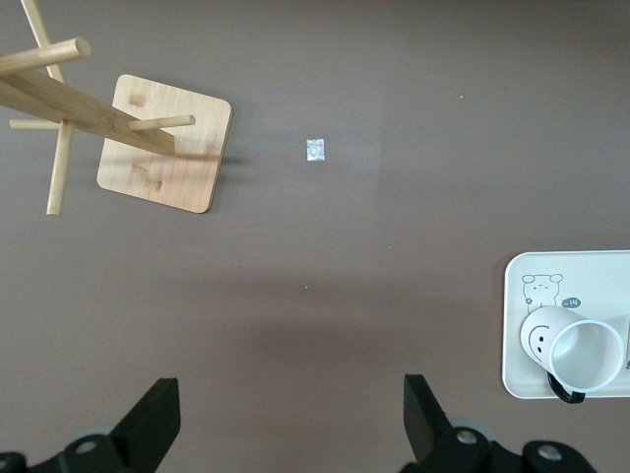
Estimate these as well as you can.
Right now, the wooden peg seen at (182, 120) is 30.8 centimetres from the gripper tips.
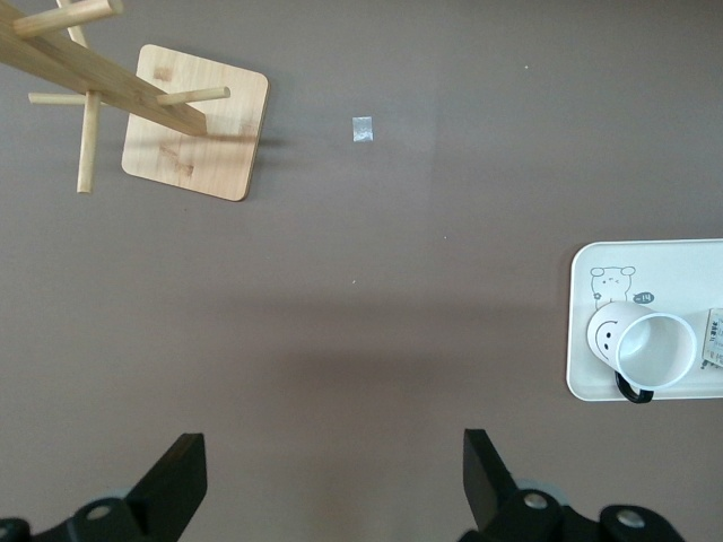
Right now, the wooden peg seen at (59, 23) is 27.1 centimetres from the gripper tips.
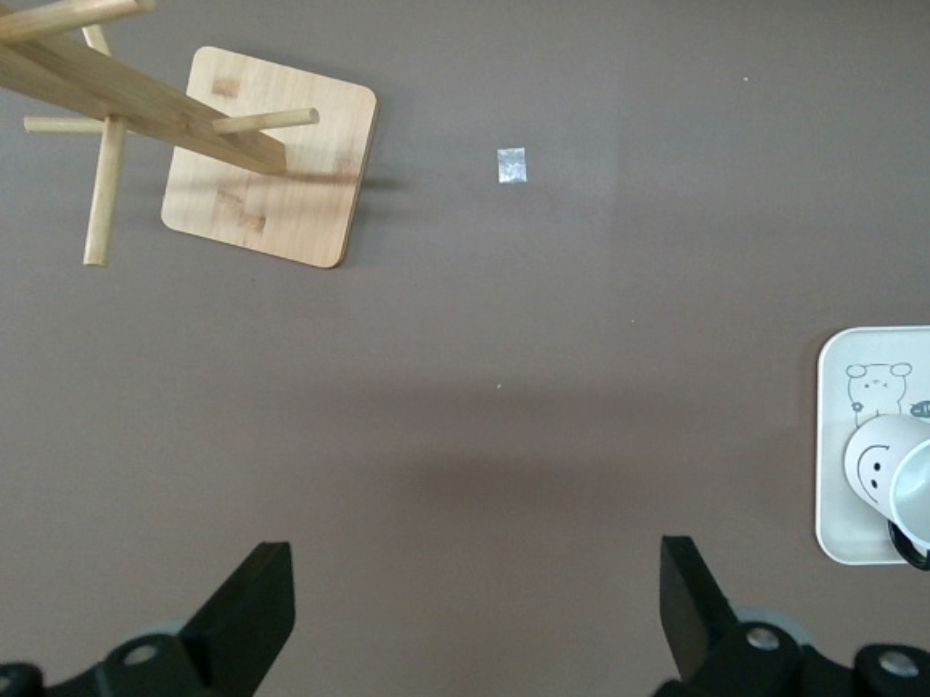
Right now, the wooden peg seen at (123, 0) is 22.0 centimetres from the gripper tips.
